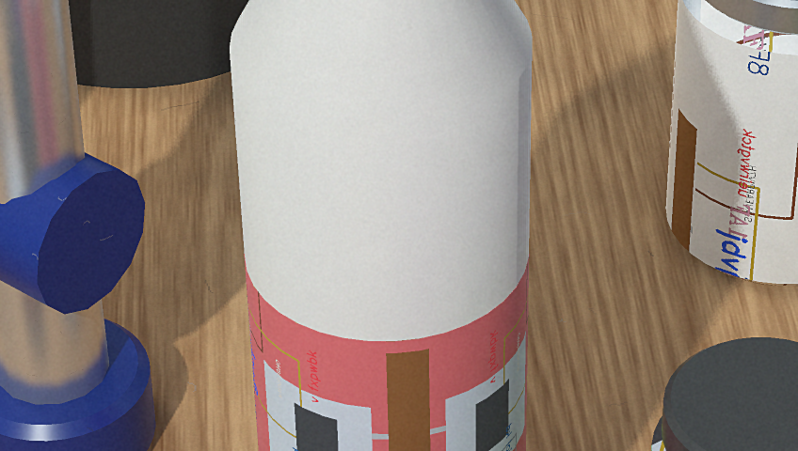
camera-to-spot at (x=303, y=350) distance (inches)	31
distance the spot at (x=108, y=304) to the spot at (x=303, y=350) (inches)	10
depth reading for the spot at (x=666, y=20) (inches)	46
